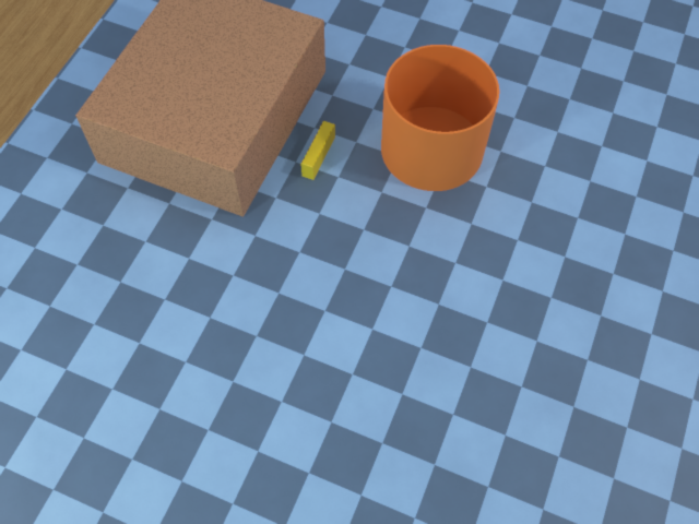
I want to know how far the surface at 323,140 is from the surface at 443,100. 12.8 cm.
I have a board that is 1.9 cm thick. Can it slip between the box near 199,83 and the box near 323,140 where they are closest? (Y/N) Y.
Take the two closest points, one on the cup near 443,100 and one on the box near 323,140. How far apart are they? 4.5 cm.
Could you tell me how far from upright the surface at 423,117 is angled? 90 degrees.
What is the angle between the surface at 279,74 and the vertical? 90 degrees.
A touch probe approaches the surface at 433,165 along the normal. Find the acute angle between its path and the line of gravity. 90 degrees.
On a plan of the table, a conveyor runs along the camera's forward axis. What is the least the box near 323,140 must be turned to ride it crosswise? 68 degrees.
